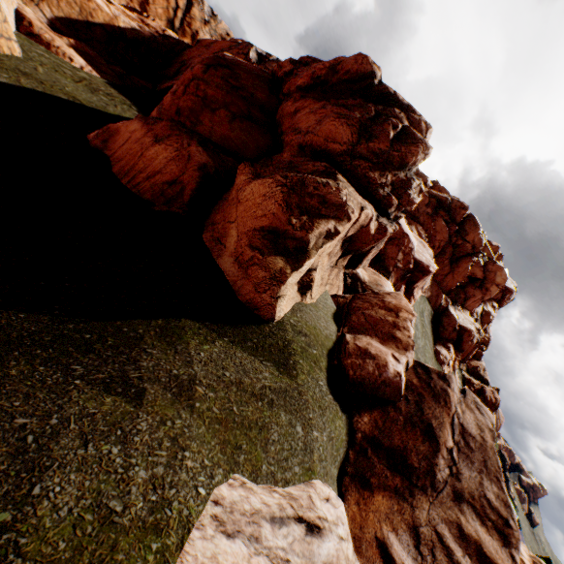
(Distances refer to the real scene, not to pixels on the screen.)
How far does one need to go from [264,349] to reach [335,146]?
234 inches

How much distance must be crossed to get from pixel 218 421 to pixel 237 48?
34703mm

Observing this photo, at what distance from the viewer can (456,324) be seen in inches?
1804

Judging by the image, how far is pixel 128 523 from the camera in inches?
102

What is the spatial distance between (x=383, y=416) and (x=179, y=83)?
12.8 meters

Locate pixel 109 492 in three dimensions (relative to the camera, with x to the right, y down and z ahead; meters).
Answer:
(-1.45, 1.77, 2.69)

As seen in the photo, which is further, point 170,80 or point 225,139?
point 170,80

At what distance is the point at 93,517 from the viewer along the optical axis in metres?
2.53

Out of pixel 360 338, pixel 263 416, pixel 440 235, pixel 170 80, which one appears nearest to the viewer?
pixel 263 416

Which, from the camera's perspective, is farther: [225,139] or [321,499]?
[225,139]

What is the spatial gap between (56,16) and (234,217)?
28.9m

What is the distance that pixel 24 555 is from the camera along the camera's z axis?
222 cm

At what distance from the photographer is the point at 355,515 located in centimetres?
415

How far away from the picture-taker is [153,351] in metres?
4.22

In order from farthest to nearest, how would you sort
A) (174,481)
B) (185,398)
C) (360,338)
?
(360,338) > (185,398) > (174,481)

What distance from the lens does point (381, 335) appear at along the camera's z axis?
6938 millimetres

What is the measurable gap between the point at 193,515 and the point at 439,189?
61.0 metres

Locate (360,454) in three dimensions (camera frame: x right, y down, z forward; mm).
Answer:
(1214, 2667, 4805)

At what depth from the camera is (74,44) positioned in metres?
22.5

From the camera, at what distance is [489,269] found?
5512 cm

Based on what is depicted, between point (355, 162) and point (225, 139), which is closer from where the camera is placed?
point (355, 162)

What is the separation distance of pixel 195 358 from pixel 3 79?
18.8m

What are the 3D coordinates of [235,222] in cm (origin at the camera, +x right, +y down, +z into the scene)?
(-110, -143, 738)
